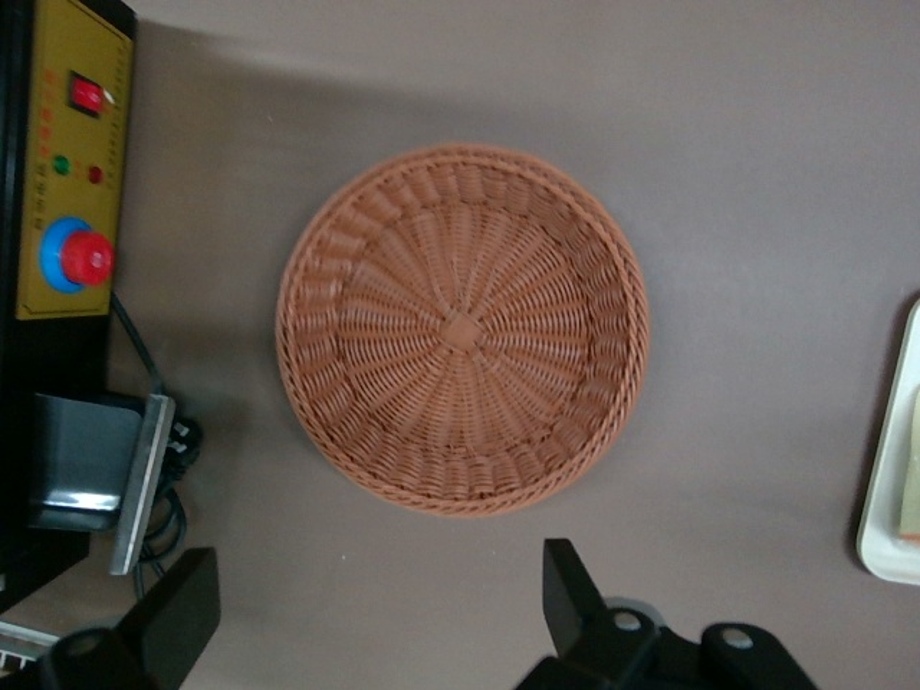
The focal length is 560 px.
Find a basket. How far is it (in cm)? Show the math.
Pixel: (462, 334)
Endpoints: (276, 330), (647, 330)
Apparent size = 647 - 276 = 371 px
Real size ~ 29.1 cm
Depth = focal length * real size / apparent size = 560 * 29.1 / 371 = 43.9 cm
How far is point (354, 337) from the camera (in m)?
0.48
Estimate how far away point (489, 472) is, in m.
0.47
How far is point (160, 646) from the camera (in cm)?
11.3
